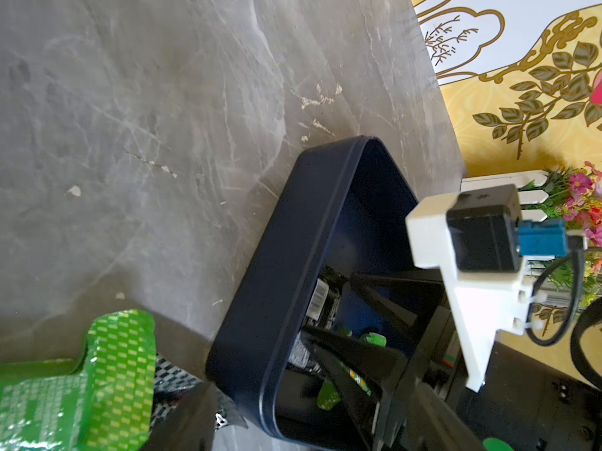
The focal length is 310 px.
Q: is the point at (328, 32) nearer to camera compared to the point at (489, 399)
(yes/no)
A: No
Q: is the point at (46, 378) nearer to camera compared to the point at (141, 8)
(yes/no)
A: Yes
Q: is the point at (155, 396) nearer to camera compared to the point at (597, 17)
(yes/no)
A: Yes
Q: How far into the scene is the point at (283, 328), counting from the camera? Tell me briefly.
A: 161 mm.
